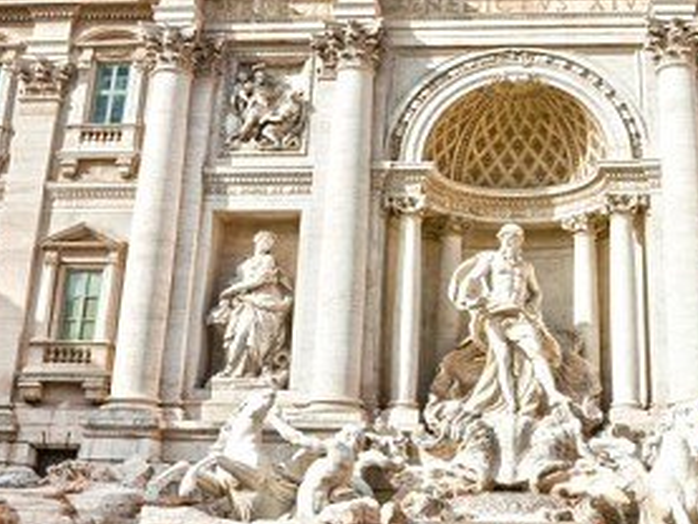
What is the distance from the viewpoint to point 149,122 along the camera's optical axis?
20.8 meters

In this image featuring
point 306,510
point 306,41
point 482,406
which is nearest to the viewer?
point 306,510

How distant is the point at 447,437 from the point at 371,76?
726 centimetres

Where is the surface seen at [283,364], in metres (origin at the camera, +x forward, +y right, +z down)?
(19.50, -1.11, 1.87)

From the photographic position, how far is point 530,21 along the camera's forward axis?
20.0 m

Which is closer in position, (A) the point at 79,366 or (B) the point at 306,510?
(B) the point at 306,510

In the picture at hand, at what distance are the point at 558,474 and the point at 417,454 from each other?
2470 millimetres

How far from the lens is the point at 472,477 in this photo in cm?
1623

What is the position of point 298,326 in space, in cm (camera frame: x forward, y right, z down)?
(1929, -84, 117)

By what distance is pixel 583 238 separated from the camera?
772 inches

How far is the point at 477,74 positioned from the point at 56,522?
36.3 ft

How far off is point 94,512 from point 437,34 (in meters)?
11.0

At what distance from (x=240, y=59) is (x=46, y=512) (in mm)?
10259

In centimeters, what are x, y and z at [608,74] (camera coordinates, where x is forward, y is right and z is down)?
(1955, 520, -376)

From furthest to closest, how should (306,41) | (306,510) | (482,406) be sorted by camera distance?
(306,41) → (482,406) → (306,510)

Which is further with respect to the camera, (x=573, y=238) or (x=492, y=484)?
(x=573, y=238)

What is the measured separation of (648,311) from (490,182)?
4.61 m

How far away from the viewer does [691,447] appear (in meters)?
14.4

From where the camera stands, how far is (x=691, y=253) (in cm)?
1761

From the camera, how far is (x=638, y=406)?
17788mm

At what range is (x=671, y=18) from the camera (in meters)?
18.9

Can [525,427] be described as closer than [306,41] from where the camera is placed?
Yes

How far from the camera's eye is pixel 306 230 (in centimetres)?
1977
